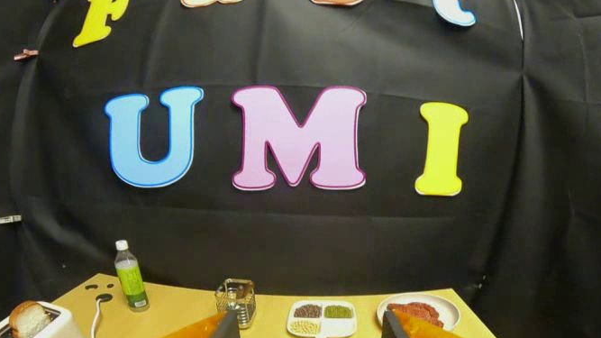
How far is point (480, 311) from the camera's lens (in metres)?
0.83

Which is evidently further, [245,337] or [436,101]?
[436,101]

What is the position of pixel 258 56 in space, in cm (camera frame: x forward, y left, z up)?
(78.8, 12.3, 37.3)

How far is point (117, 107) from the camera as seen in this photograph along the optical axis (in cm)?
79.4

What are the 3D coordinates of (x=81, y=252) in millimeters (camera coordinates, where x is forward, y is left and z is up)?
(815, 805, -316)

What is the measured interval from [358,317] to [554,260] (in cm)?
68.9

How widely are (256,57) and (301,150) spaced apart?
33.7 cm

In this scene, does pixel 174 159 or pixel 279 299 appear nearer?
pixel 279 299

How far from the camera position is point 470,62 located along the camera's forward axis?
793mm

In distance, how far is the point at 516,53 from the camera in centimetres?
79.2

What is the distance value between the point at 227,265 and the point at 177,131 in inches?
18.57

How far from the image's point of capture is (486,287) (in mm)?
840

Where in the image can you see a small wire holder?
(237, 299)

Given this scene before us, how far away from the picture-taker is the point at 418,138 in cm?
79.9

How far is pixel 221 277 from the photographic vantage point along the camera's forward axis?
81.2 centimetres

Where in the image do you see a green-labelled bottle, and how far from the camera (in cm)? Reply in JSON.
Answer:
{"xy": [130, 276], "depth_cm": 60.1}

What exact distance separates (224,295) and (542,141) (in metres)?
1.10

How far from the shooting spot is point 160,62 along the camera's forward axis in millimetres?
791

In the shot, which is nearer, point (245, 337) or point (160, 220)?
point (245, 337)
